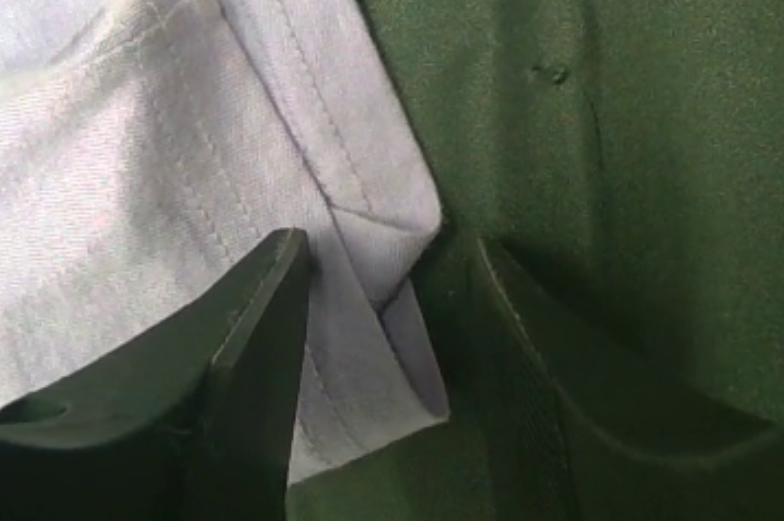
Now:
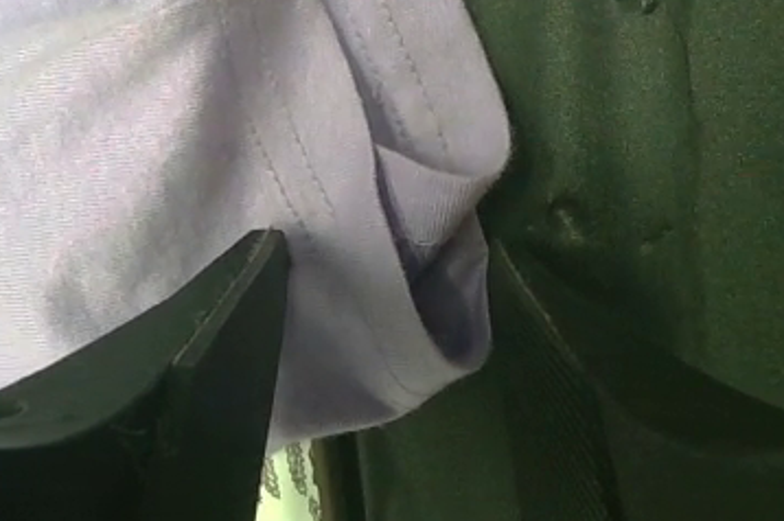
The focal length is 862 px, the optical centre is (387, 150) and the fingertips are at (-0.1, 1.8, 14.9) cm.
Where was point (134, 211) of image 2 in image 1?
[66, 258]
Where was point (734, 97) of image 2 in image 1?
[644, 166]
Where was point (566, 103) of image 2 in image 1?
[485, 170]
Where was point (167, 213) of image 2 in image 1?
[98, 262]
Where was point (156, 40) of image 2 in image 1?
[78, 94]
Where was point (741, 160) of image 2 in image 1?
[652, 229]
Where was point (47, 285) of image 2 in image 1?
out of view
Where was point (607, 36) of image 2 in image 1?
[523, 104]
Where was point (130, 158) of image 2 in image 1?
[62, 207]
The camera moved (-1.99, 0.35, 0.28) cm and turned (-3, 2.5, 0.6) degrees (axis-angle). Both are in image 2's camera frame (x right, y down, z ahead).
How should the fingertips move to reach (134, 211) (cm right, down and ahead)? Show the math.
In image 1: (66, 258)
Lens distortion: small
With the camera's turn undone = (66, 258) rotated by (3, -2.5, -0.6) degrees = (25, 217)
Parallax in x = 25 - 134 = -109 px
Pixels from centre = 25 - 387 = -362 px
Depth = (focal length × move right - pixels from centre × move ahead) / parallax = (862 × (-1.99) - (-362) × 0.28) / (-109) = (-1715.38 - (-101.36)) / (-109) = -1614.02 / (-109) = 14.8 cm
Right of the camera = (x - centre x) × depth / focal length = (134 - 387) × 14.8 / 862 = -4.3 cm
Down from the camera = (y - centre y) × depth / focal length = (211 - 150) × 14.8 / 862 = 1.0 cm
From the fingertips = (right, down, depth) - fingertips = (-4.3, 1.0, 14.8) - (-0.1, 1.8, 14.9) = (-4.2, -0.8, -0.1) cm
Is that point where the fingertips would close? maybe
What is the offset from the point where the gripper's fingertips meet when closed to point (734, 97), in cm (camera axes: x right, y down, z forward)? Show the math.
In image 1: (644, 166)
Lens distortion: small
With the camera's turn undone = (644, 166) rotated by (3, -2.5, -0.6) degrees = (604, 118)
Parallax in x = 604 - 734 = -130 px
Pixels from centre = 604 - 387 = 217 px
Depth = (focal length × move right - pixels from centre × move ahead) / parallax = (862 × (-1.99) - 217 × 0.28) / (-130) = (-1715.38 - 60.76) / (-130) = -1776.14 / (-130) = 13.7 cm
Right of the camera = (x - centre x) × depth / focal length = (734 - 387) × 13.7 / 862 = 5.5 cm
Down from the camera = (y - centre y) × depth / focal length = (97 - 150) × 13.7 / 862 = -0.8 cm
From the fingertips = (right, down, depth) - fingertips = (5.5, -0.8, 13.7) - (-0.1, 1.8, 14.9) = (5.6, -2.6, -1.2) cm
Is that point where the fingertips would close? no
